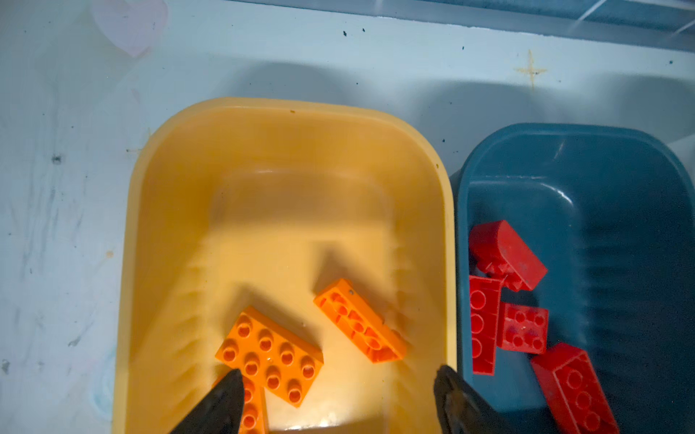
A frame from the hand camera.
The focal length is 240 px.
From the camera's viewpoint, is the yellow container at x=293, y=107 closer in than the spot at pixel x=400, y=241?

Yes

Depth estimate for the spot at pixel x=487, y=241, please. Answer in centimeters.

Approx. 17.9 cm

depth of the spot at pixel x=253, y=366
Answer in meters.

Approx. 0.158 m

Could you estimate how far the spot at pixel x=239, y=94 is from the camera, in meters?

Approx. 0.188 m

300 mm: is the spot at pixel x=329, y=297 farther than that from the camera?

No

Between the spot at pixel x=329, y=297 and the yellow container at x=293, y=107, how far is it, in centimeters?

Approx. 11.0 cm

